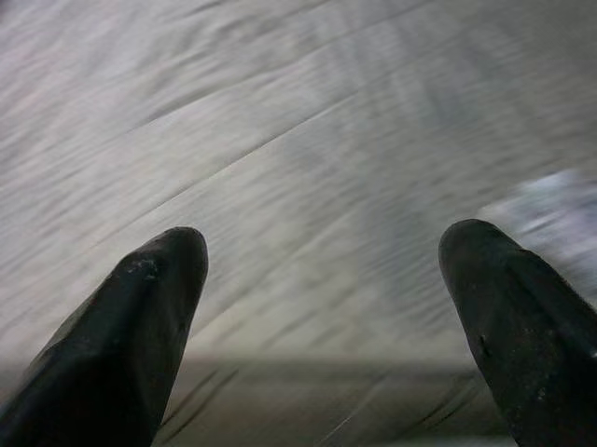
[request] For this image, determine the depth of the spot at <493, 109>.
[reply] ~352 millimetres
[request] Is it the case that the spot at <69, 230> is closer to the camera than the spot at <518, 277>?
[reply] No
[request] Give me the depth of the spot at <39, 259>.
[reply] ~234 millimetres
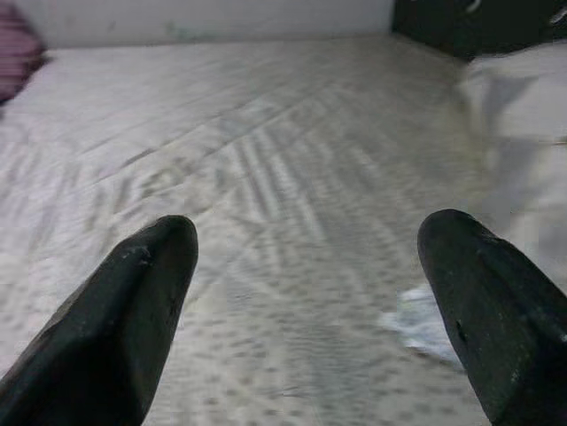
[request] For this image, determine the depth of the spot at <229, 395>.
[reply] ~286 millimetres
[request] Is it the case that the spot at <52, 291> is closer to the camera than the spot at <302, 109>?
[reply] Yes
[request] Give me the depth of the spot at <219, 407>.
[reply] ~278 millimetres
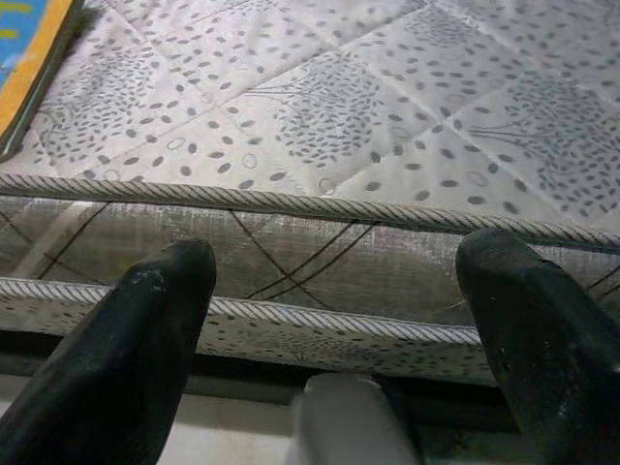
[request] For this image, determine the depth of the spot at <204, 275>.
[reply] ~95 millimetres
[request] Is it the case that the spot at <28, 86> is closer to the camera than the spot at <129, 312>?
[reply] No
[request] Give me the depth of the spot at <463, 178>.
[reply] ~214 millimetres
